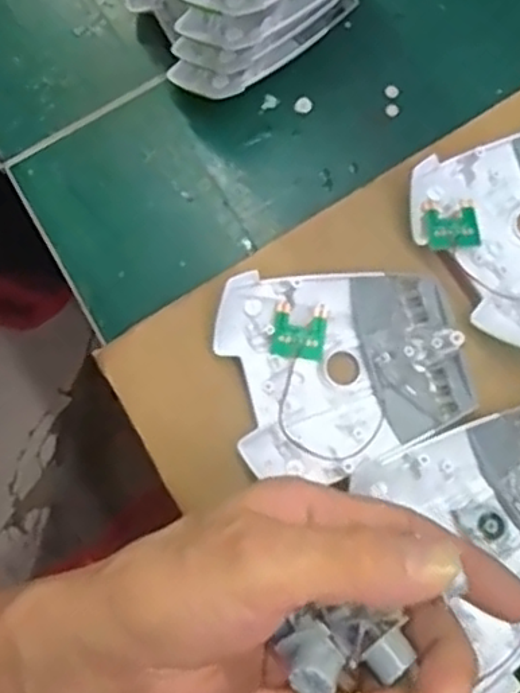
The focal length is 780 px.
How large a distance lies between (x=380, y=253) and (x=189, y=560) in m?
0.182

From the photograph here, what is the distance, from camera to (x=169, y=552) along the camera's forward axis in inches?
10.95

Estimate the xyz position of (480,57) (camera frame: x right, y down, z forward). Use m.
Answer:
(0.119, -0.157, 0.411)

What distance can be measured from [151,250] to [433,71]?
179 millimetres

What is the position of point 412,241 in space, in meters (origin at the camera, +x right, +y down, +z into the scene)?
(0.074, -0.053, 0.382)

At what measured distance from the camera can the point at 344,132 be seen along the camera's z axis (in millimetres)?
407

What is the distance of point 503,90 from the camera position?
40.9 centimetres

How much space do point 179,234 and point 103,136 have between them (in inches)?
2.70

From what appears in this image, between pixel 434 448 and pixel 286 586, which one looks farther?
pixel 434 448

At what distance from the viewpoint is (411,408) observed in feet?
1.237

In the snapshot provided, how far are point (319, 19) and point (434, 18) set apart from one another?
0.074 metres

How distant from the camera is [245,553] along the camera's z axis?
268 mm

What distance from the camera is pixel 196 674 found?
0.287 m

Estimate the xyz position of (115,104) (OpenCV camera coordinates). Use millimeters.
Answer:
(-78, -131, 403)

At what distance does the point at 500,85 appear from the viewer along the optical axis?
409mm

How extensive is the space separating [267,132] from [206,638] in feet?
0.811

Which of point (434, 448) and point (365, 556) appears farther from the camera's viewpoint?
point (434, 448)

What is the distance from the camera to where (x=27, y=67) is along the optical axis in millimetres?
401

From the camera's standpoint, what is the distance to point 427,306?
38.4 cm

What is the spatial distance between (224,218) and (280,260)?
1.51 inches
